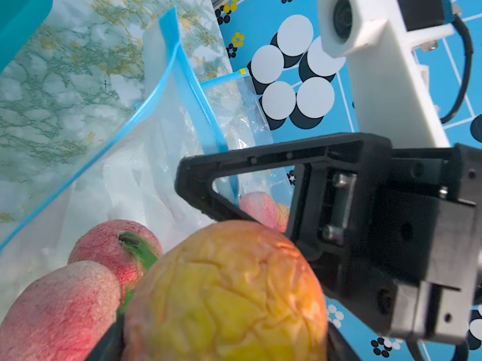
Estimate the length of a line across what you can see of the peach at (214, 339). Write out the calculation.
Actual span ≈ 5.2 cm
Edge pixels: (125, 339), (326, 339)
Span in the image = 326 - 125 = 201 px
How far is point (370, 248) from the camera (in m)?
0.133
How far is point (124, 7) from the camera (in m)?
0.466
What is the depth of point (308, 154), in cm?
13.8
